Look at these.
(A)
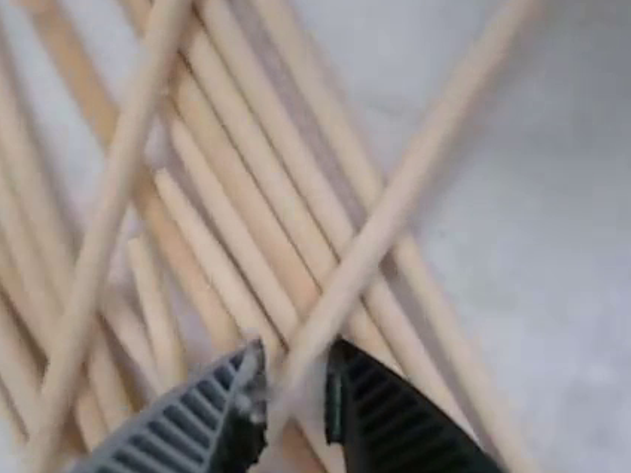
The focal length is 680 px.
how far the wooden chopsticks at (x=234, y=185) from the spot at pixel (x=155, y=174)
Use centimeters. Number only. 1.5
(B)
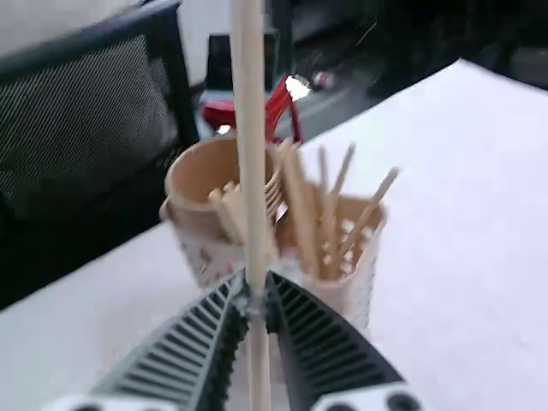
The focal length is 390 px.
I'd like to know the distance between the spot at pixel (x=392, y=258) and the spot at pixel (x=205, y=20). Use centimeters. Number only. 185.1
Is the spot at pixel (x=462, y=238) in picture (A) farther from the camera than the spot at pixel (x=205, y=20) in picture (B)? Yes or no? no
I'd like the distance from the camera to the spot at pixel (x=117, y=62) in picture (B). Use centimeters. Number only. 51.0
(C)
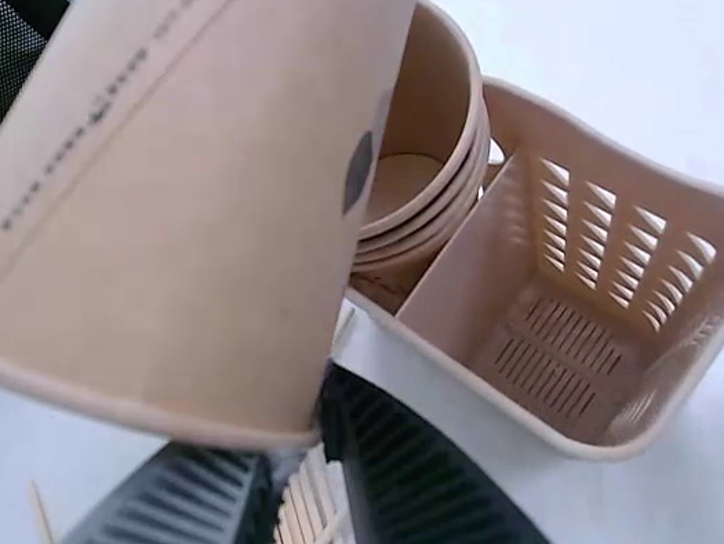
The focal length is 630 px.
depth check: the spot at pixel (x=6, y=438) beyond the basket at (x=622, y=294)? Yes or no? yes
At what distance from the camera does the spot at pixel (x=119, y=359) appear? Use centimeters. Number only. 11.6
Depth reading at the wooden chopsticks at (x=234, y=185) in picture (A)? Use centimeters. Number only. 12.3
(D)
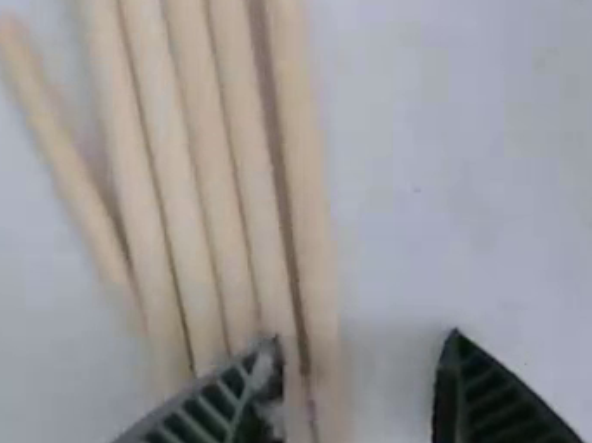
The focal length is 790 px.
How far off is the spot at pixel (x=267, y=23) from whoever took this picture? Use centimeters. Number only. 11.9
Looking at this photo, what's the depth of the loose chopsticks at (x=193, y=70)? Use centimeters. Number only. 12.2
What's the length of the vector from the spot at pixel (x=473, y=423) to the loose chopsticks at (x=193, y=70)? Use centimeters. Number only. 6.7
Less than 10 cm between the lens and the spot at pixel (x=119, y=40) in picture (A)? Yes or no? no
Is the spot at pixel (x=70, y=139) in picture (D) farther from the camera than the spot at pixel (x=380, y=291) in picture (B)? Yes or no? no
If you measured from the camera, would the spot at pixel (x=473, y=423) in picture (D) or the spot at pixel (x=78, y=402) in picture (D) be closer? spot at pixel (x=473, y=423) in picture (D)
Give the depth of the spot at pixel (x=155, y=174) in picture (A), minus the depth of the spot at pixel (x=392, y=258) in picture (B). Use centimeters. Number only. -27.9
